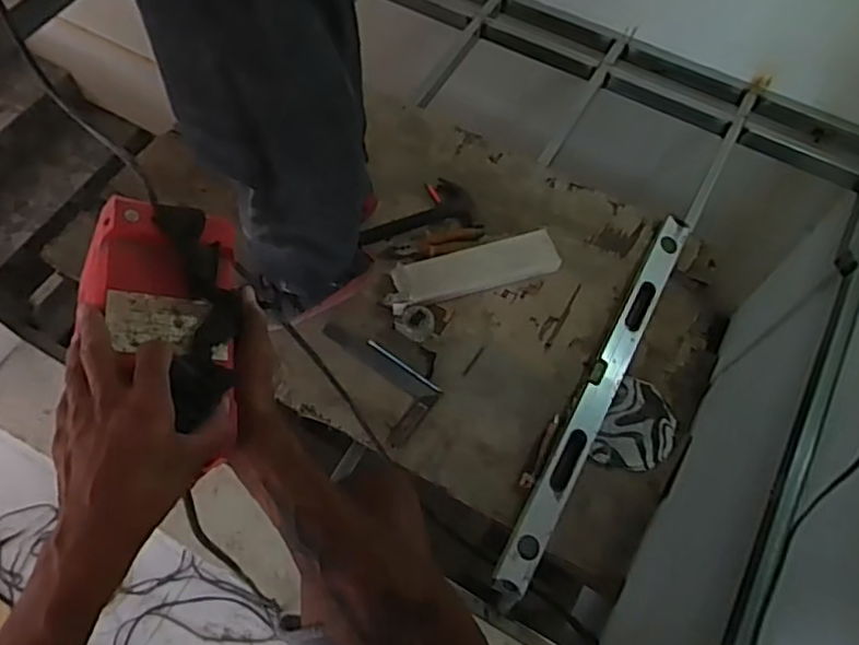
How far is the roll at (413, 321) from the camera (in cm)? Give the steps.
Opposite edges: (393, 323), (435, 323)
True size: about 7.7 cm
Apparent size = 435 - 393 = 42 px
Focal length: about 640 px
Depth = focal length * true size / apparent size = 640 * 7.7 / 42 = 117.3 cm
